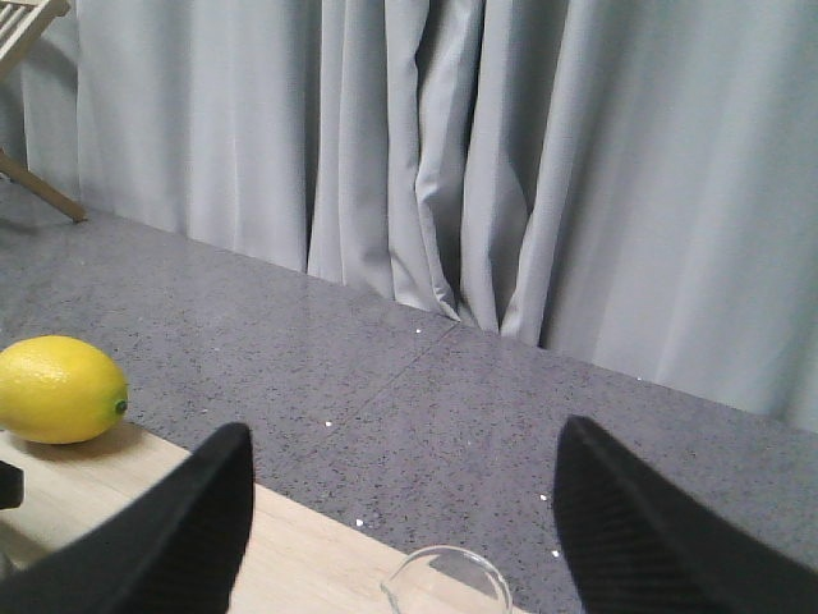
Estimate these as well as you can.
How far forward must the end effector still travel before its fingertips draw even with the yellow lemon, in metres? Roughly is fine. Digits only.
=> 0.22
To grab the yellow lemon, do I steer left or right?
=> left
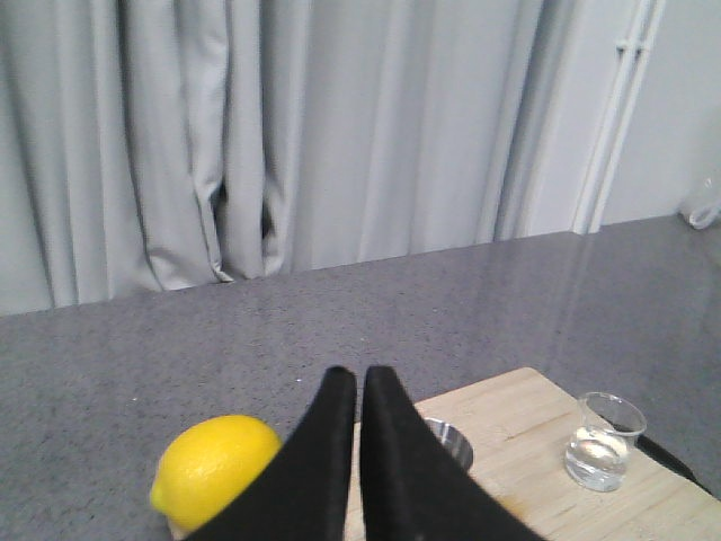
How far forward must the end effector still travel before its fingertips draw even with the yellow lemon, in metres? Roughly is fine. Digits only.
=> 0.18
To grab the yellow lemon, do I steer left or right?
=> left
